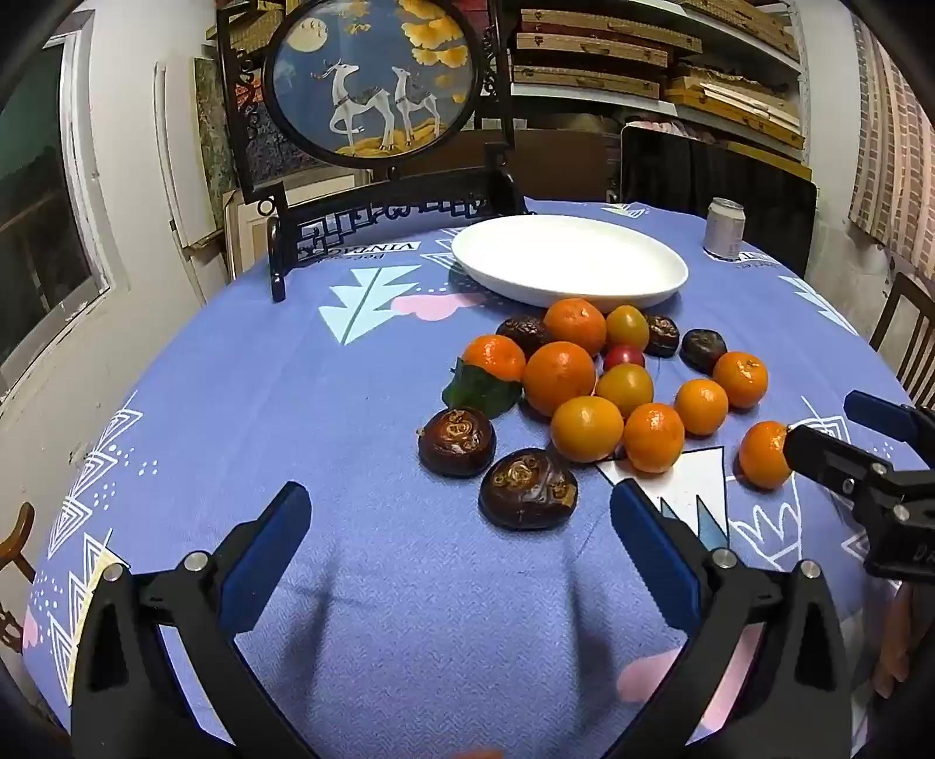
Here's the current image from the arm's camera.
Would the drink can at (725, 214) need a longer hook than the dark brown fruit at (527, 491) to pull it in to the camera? Yes
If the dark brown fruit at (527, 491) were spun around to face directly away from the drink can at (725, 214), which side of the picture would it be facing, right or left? Left
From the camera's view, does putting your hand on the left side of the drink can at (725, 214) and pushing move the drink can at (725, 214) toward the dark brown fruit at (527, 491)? No
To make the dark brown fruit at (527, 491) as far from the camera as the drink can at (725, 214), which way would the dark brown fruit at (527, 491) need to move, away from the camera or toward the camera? Away from the camera
